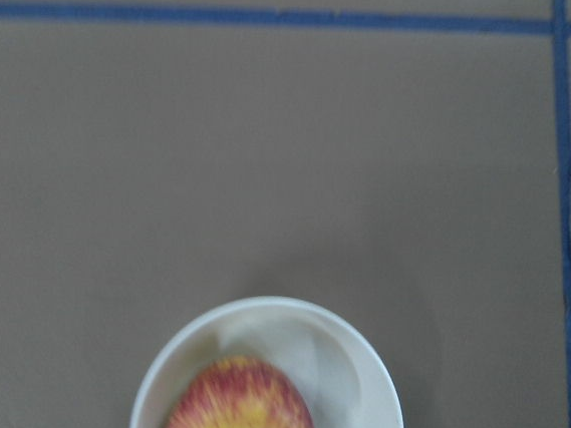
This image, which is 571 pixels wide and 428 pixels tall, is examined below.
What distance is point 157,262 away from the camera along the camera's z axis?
0.815ft

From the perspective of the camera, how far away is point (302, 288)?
25.3cm

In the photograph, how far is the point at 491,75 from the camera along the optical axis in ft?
0.886

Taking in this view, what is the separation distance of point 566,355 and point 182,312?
214 mm

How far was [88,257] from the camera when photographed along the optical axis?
246 millimetres

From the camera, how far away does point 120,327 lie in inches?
9.61

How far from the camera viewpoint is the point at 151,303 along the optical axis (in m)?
0.246

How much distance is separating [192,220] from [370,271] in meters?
0.101

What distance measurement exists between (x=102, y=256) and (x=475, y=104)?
0.732 ft

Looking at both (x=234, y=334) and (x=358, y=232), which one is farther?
(x=358, y=232)

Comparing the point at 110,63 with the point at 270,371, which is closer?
the point at 270,371

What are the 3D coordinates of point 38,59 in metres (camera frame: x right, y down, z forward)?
(-0.134, -0.084, 0.252)

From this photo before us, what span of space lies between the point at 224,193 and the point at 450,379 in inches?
6.27

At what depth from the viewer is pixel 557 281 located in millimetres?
263

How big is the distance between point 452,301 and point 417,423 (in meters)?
0.068

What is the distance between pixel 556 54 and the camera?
0.898ft

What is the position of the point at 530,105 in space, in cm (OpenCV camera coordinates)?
(14.1, -6.3, 27.0)

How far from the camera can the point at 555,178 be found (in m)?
0.268

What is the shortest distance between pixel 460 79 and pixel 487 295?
123 mm

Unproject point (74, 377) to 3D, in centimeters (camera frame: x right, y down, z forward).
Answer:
(-10.9, 8.5, 24.1)
